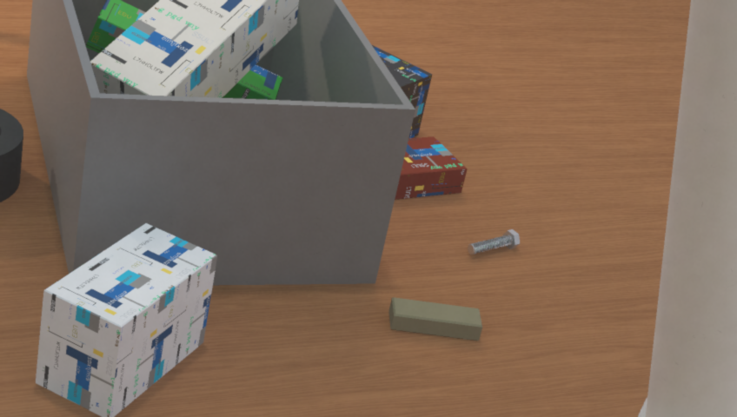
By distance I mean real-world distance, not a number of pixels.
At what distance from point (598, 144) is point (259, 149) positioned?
555 millimetres

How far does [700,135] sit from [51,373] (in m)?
0.505

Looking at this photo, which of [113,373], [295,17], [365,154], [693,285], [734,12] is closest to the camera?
[734,12]

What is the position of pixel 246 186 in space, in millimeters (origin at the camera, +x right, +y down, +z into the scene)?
(-98, -18, 1127)

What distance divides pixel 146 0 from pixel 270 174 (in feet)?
1.229

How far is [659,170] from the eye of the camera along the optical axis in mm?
1522

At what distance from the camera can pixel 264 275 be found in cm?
117.9

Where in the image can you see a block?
(434, 319)

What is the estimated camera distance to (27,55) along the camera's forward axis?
58.01 inches

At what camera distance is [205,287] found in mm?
1059

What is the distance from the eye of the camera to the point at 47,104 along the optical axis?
1.279 m

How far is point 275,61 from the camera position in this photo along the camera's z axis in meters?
1.487

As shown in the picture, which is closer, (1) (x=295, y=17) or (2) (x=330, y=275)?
(2) (x=330, y=275)

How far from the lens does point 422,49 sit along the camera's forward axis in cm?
169.0

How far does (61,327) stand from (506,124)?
69.8cm

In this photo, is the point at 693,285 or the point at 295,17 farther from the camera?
the point at 295,17

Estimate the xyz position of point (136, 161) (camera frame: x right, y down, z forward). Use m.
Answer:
(-0.179, -0.037, 1.085)

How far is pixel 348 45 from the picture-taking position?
4.154ft
